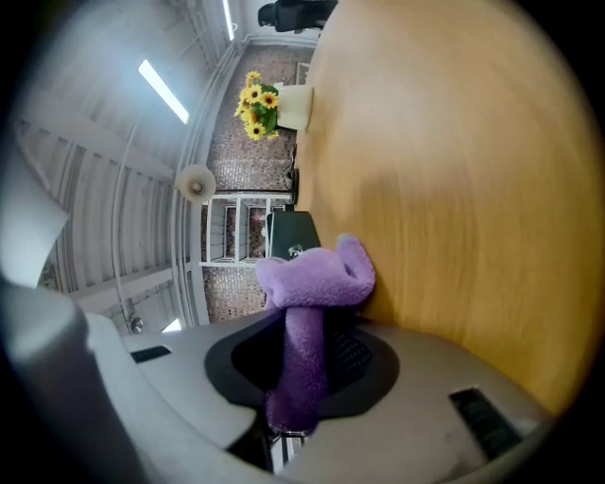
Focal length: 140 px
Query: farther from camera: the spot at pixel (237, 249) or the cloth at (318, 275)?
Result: The spot at pixel (237, 249).
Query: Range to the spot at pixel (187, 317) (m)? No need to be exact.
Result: 2.0 m.
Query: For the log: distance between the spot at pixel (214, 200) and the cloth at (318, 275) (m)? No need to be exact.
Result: 2.3 m.
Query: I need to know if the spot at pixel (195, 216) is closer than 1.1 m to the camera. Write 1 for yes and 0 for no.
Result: 0
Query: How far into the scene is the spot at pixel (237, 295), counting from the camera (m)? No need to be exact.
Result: 2.5 m.
